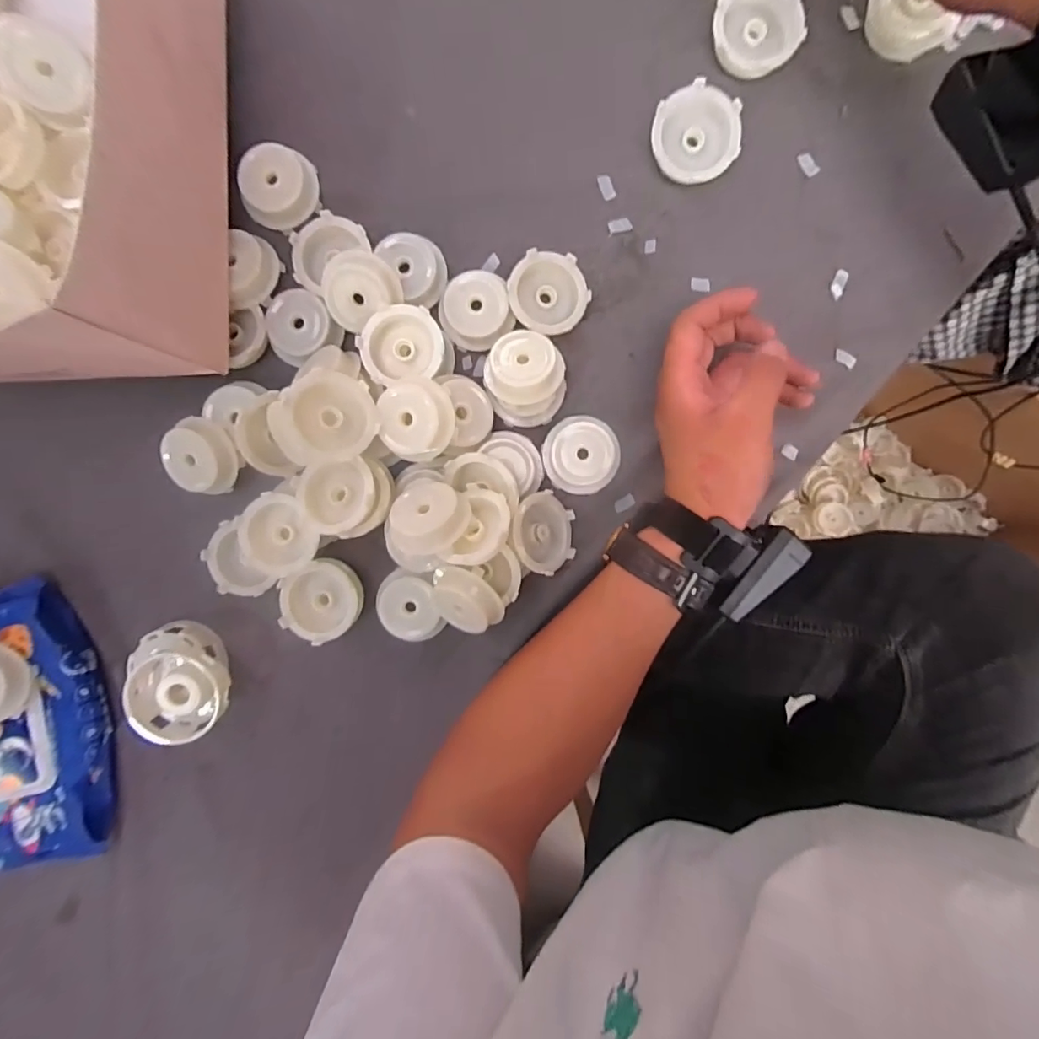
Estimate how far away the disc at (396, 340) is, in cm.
34.2
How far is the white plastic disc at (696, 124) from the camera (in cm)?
34.6
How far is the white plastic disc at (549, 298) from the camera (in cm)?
35.5
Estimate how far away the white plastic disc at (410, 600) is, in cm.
36.1
